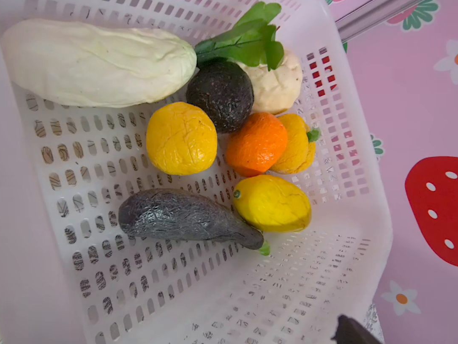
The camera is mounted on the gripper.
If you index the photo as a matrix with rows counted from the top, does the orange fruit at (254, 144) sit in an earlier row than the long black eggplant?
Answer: yes
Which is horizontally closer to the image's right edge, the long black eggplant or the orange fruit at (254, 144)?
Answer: the orange fruit
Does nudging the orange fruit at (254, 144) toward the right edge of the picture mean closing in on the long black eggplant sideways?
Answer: no
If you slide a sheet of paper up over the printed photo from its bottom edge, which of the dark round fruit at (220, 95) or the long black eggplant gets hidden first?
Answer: the long black eggplant
